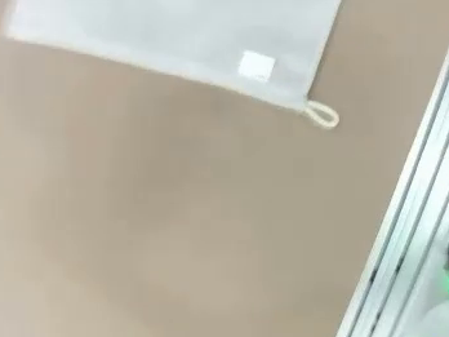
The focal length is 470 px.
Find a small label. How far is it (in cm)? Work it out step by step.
Pixel: (257, 65)
Opposite edges: (240, 61), (271, 71)
Apparent size = √((271 − 240)² + (71 − 61)²) = 33 px
Physical size ≈ 3.2 cm
Depth = focal length × physical size / apparent size = 470 × 3.2 / 33 = 45.6 cm
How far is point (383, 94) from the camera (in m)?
0.45
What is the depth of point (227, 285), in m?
0.51
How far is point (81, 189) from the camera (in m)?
0.49
